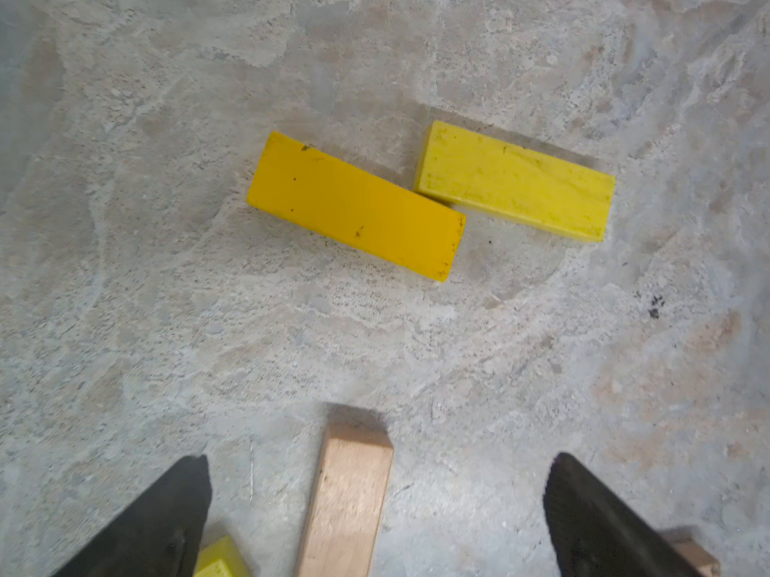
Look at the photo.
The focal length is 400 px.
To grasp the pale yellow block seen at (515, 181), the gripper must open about 3.0 centimeters.
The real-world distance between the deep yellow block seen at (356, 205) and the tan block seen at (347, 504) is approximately 11.4 centimeters.
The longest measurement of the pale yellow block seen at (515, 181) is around 8.7 centimeters.
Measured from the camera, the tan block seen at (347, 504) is 16.4 centimeters away.
